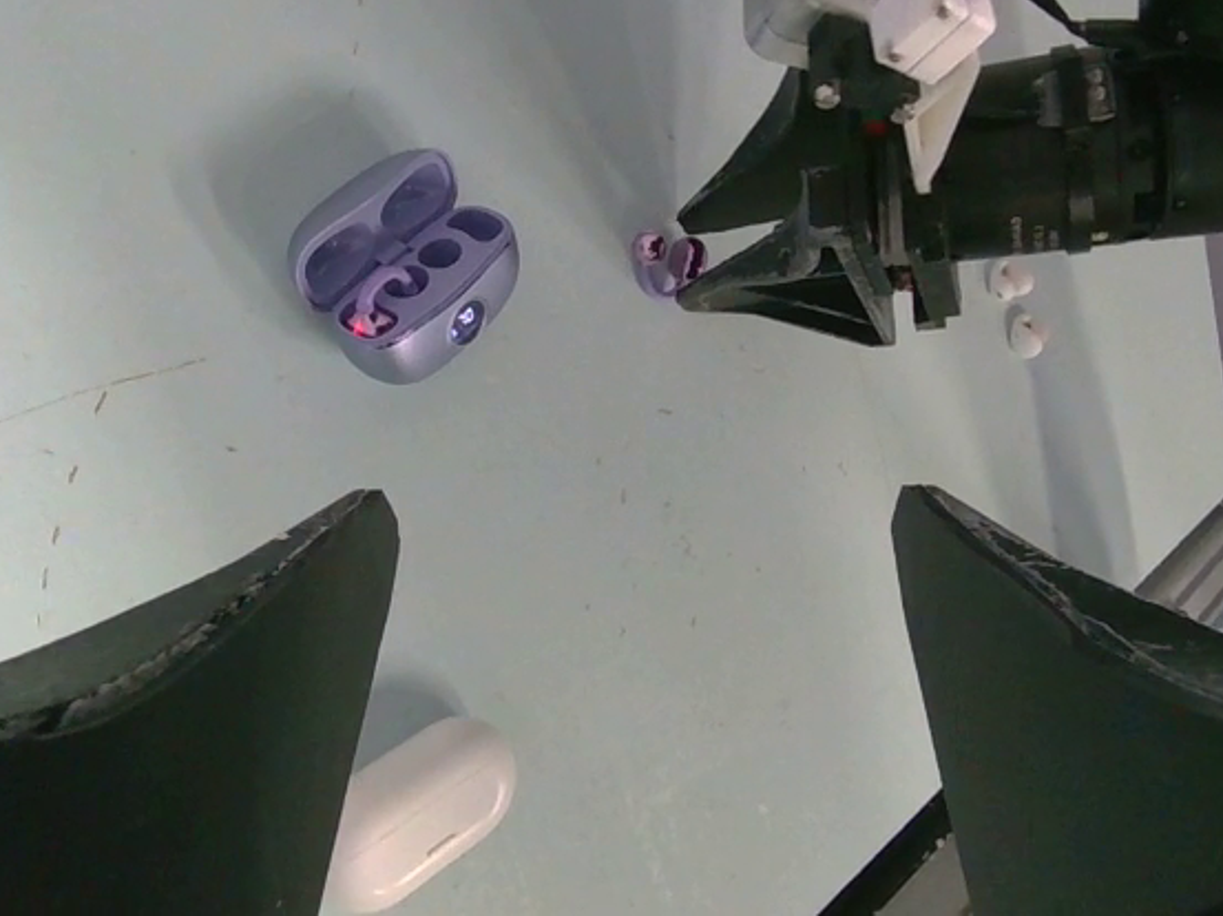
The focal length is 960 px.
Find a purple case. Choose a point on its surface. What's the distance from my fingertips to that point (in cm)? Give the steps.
Where the fingertips would meet: pixel (642, 508), depth ≈ 14.9 cm
Purple case: pixel (388, 220), depth ≈ 27.7 cm
Forward = object depth - fingertip depth = 27.7 - 14.9 = 12.8 cm
Right of the fingertips ≈ -7.6 cm
Down from the fingertips ≈ -6.7 cm
Straight-line distance = √(forward² + right² + down²) = √(12.8² + (-7.6)² + (-6.7)²) = 16.3 cm
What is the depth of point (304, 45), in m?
0.281
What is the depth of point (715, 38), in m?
0.390
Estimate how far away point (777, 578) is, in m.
0.409
